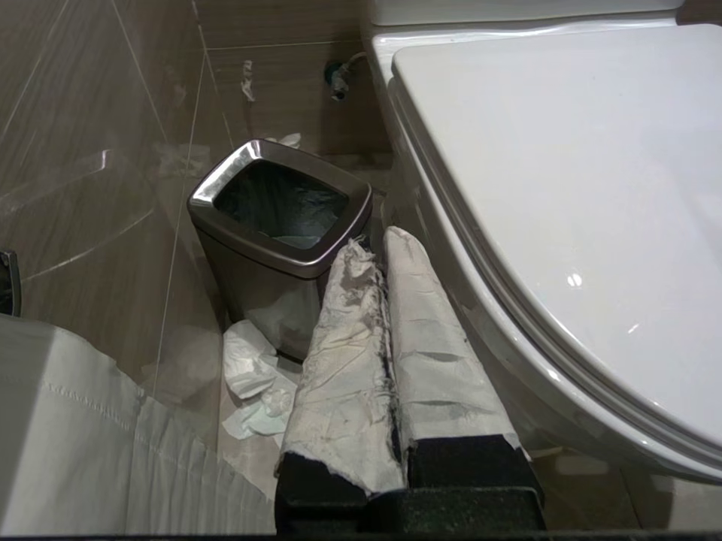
[request] What's the range from the camera to the point at <484, 161>? A rough figure will do. Spell it out.
[reply] Forty-five centimetres
[request] Find the distance between the point at <181, 160> and the camera. A rough figure will do. Spell it out.
[reply] Sixty-five centimetres
[request] So which is further, the point at <705, 437> or the point at <622, 155>?
[reply] The point at <622, 155>
[request] What's the depth of the point at <629, 155> in this frame? A rough figure will do. Spell it out.
[reply] Forty-six centimetres
[request] Depth of the point at <274, 110> from the viewer? A rough figure will do. Spell it out.
[reply] Ninety-eight centimetres
[request] So how far away from us is the point at <720, 264> in this picture? A rough figure will do. Spell it out.
[reply] Forty centimetres
[request] What distance separates the point at <274, 110> from the point at <720, 264>? A rough figure will do. Spell it out.
[reply] Eighty-one centimetres
